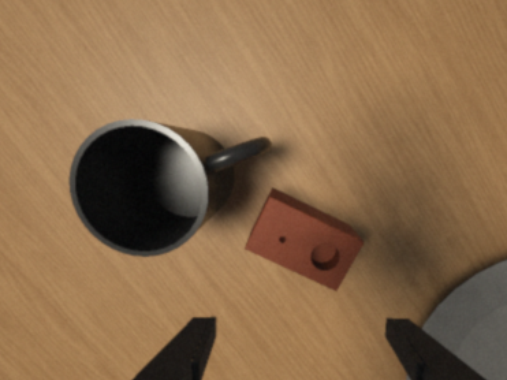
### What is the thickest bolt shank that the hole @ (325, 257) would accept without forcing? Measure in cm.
2.0 centimetres.

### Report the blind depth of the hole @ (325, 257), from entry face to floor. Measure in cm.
1.7 centimetres.

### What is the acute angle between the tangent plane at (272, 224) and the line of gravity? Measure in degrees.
90°.

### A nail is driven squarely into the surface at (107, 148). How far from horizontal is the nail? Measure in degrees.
0°.

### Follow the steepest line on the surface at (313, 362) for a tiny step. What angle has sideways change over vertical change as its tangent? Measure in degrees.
90°.

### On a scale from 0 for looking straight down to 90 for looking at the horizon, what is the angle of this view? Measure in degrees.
9°.

